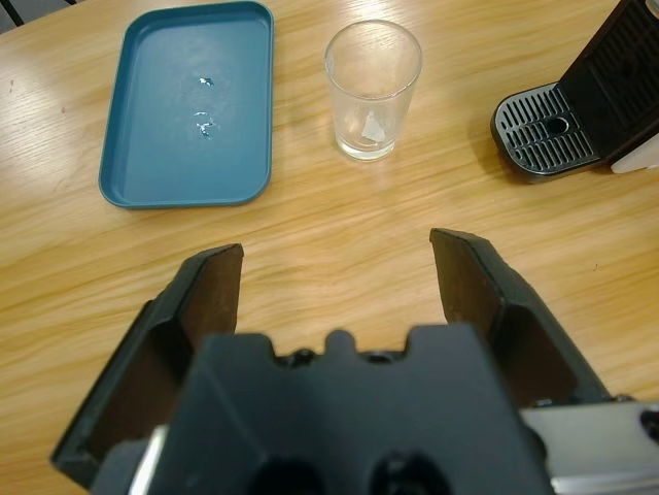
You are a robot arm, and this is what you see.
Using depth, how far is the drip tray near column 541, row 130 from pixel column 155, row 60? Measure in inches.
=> About 15.8 inches apart.
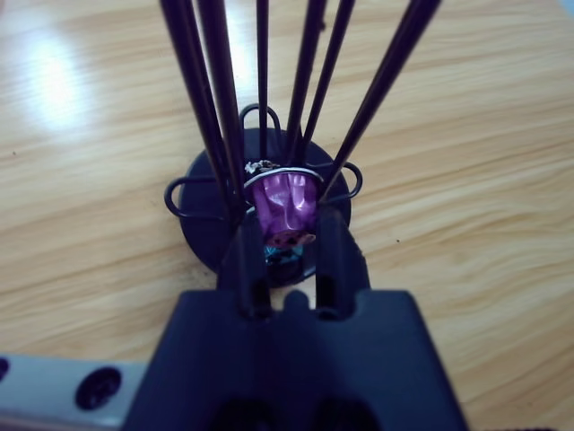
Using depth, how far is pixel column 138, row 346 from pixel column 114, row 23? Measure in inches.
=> About 9.7 inches apart.
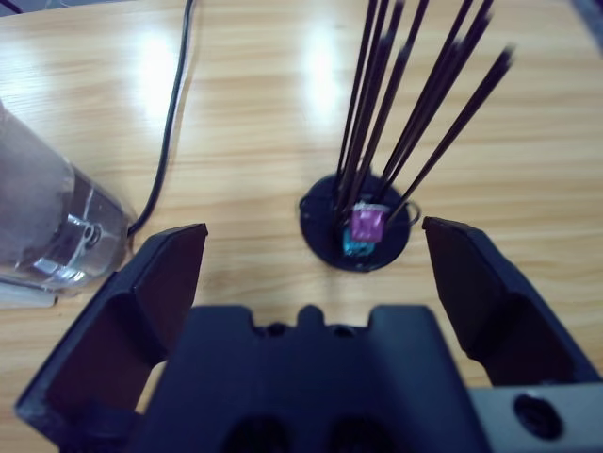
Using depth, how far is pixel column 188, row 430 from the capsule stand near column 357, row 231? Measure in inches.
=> About 7.3 inches apart.
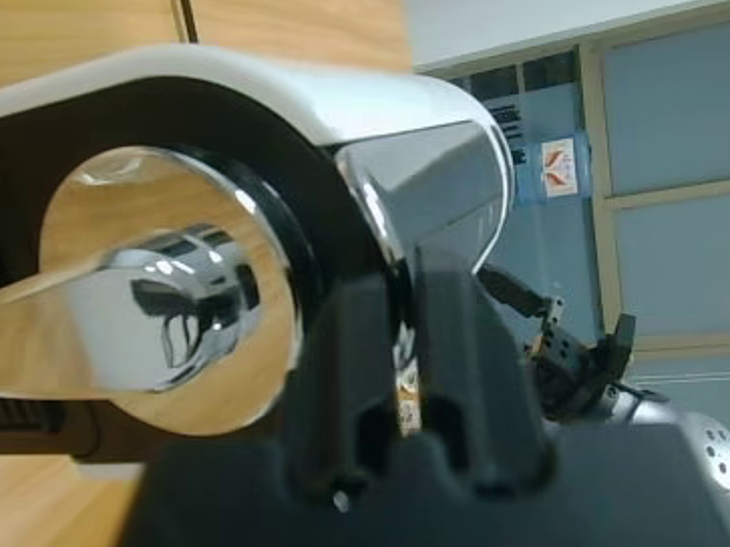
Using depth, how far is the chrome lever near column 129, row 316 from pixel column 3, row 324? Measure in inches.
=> About 1.0 inches apart.
